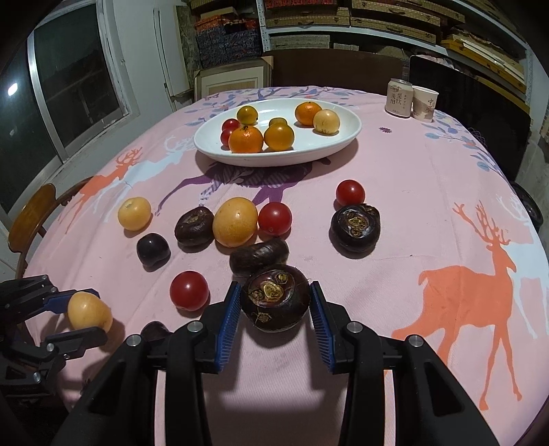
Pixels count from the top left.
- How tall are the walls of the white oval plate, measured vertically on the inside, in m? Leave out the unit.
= 0.031
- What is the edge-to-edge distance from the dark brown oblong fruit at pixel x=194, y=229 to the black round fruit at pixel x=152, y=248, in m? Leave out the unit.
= 0.011
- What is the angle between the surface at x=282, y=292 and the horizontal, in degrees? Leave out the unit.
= 8
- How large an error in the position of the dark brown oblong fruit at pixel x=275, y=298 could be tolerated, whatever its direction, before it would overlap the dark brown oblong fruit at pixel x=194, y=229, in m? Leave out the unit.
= 0.077
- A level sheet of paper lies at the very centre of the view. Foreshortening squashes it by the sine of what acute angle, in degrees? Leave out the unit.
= 46
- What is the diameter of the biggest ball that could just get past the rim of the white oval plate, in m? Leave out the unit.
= 0.250
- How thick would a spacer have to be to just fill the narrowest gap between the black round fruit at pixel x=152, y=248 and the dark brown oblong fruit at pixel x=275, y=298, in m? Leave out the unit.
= 0.102
